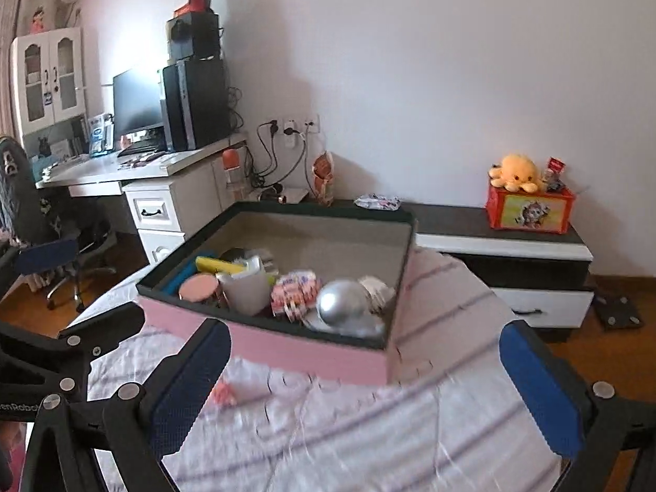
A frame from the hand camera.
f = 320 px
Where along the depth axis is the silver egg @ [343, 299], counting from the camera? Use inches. Approx. 10.3 inches
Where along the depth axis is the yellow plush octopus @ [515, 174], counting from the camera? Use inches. Approx. 41.4 inches
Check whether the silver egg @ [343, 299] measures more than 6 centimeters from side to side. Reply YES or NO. NO
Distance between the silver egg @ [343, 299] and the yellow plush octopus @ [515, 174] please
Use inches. Approx. 39.6 inches
